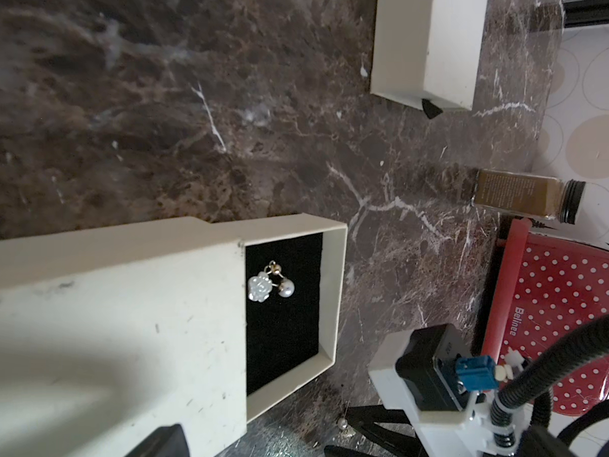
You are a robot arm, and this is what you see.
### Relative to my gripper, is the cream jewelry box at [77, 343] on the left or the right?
Left

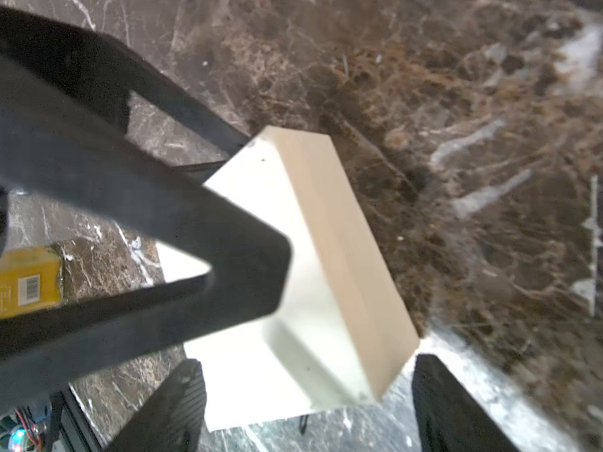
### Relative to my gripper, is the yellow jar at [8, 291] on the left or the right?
Left

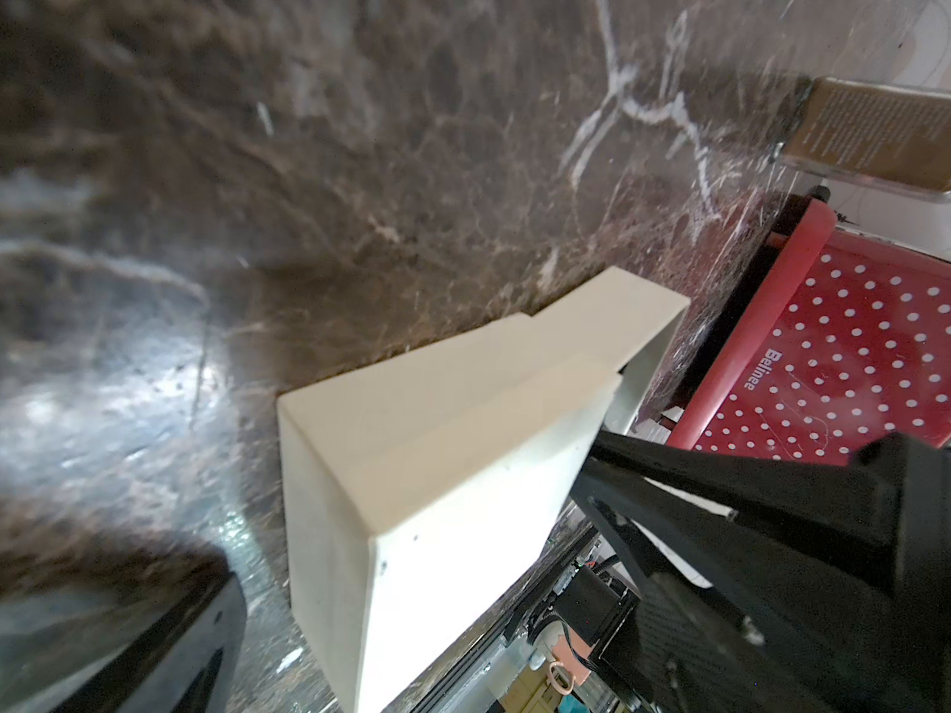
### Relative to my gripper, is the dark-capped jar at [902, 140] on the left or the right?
Right

